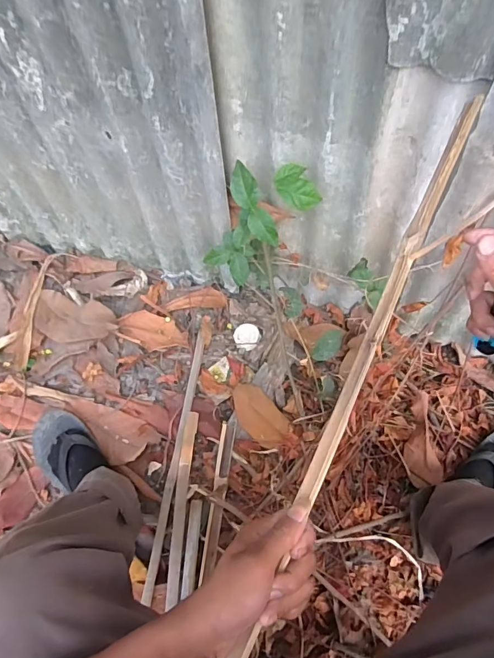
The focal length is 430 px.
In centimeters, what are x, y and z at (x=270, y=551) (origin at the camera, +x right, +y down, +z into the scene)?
(1.7, 16.1, 28.2)

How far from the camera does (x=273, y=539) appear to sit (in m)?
0.289

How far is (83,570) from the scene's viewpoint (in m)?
0.409

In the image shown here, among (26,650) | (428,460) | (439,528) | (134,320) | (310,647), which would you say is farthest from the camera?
(134,320)

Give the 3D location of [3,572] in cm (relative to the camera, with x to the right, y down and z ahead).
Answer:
(-21.9, 22.2, 37.0)

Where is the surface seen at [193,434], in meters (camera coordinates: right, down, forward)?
(-0.103, 0.214, 0.831)

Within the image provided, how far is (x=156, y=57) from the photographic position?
0.639 meters

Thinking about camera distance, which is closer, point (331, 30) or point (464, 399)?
point (331, 30)

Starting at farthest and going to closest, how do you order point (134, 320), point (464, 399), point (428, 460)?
1. point (134, 320)
2. point (464, 399)
3. point (428, 460)

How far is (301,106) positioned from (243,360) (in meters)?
0.469

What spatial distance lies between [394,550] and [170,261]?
76.4cm

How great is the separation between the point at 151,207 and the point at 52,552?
650 millimetres

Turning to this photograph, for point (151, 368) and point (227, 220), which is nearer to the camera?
point (227, 220)

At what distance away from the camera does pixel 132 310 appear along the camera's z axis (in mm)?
1016

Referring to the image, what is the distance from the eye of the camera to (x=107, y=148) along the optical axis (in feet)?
2.647

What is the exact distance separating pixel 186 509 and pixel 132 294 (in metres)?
0.496

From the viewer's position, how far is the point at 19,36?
70.4 cm

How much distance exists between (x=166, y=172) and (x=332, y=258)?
34.0cm

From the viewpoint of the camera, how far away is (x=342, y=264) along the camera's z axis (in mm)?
867

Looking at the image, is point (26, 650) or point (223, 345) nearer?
point (26, 650)

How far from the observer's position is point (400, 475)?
793mm

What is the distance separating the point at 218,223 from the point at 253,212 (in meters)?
0.125

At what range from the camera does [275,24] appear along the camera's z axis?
58.9 cm
